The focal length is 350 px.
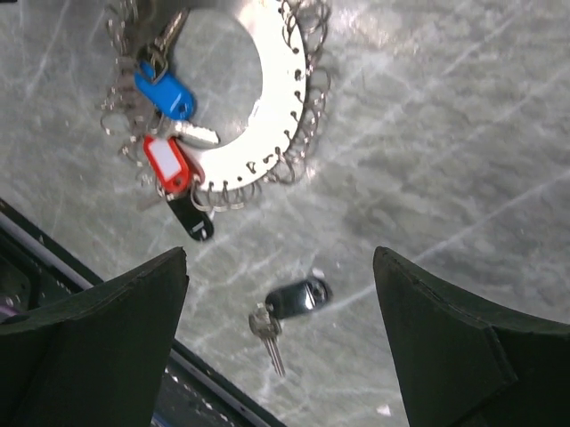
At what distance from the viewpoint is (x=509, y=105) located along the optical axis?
0.544 feet

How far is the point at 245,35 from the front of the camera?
0.676 ft

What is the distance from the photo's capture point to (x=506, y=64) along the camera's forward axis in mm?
162

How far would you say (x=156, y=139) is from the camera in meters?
0.241

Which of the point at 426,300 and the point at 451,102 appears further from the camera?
the point at 451,102

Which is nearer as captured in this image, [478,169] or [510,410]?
[510,410]

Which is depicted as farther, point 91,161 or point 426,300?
point 91,161

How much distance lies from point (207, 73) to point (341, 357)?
20.8 centimetres

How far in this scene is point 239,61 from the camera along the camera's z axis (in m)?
0.212

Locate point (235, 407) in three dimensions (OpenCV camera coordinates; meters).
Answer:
(-0.048, 0.170, 0.301)

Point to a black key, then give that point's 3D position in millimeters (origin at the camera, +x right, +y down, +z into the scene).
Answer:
(191, 221), at (-72, 7, 254)

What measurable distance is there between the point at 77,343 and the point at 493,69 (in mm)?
194

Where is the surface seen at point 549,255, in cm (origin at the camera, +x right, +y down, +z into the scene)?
(13.1, 2.2, 17.6)

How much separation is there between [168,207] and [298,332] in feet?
0.435

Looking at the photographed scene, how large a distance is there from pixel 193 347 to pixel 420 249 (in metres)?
0.205

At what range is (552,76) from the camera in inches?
6.18

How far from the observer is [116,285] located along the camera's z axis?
0.101m

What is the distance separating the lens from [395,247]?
0.673 ft
